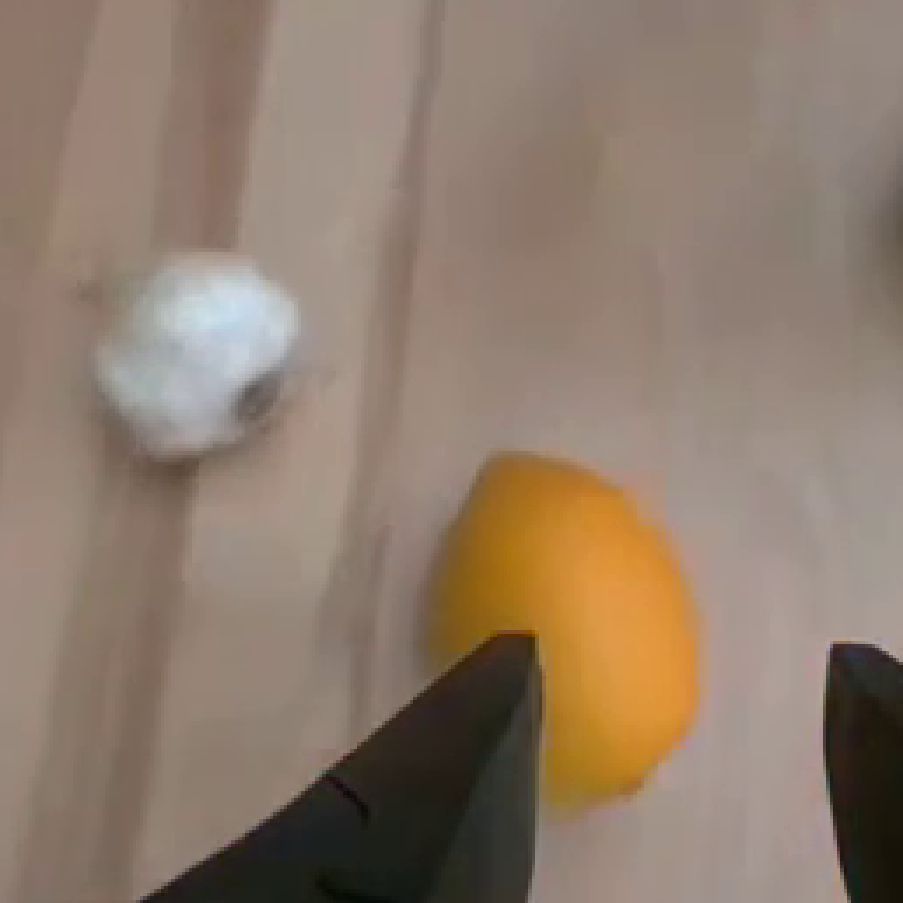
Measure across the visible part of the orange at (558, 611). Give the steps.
Actual span ≈ 6.9 cm
Edge pixels: (463, 505), (677, 745)
Apparent span = √((677 - 463)² + (745 - 505)²) = 322 px
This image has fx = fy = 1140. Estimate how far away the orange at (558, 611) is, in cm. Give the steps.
Distance from the camera = focal length × actual span / apparent span = 1140 × 6.9 / 322 = 24.4 cm
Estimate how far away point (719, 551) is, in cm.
29.4
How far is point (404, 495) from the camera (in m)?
0.286
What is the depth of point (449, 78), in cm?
32.0
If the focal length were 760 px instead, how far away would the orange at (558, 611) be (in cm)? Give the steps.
Distance from the camera = focal length × actual span / apparent span = 760 × 6.9 / 322 = 16.3 cm
